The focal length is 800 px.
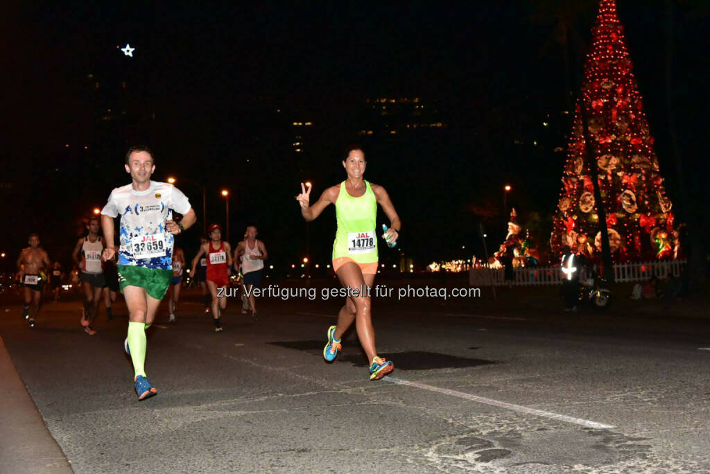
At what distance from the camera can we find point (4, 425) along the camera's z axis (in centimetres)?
605

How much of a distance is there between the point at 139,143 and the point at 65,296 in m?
42.1

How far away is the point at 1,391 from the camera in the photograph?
7.77 metres

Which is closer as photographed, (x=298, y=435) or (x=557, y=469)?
(x=557, y=469)

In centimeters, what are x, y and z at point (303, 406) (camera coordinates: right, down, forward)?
(-41, 135, 641)

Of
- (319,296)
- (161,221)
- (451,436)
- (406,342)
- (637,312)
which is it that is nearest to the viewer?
(451,436)

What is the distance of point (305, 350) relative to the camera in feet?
34.4

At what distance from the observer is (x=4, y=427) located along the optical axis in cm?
597

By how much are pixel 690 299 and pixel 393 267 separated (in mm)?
58752

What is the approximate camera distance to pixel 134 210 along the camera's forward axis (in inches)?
281

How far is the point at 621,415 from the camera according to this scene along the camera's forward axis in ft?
18.4

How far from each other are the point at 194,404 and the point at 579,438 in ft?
10.5

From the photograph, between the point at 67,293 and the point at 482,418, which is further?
the point at 67,293

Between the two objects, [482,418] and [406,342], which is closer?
[482,418]

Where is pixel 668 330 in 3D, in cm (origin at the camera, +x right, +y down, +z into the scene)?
(496, 149, 1273)

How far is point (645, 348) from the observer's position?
977cm

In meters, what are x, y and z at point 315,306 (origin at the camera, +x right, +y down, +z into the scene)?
(-1.19, 2.09, 24.11)

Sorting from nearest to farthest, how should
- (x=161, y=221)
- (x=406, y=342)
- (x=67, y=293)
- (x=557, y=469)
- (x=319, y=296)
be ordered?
(x=557, y=469) → (x=161, y=221) → (x=406, y=342) → (x=319, y=296) → (x=67, y=293)

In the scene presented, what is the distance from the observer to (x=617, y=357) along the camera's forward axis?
886cm

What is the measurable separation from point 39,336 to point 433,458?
11765 millimetres

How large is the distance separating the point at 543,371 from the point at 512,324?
21.5 feet

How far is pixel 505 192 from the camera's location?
1965 inches

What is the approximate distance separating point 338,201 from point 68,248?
66.4m
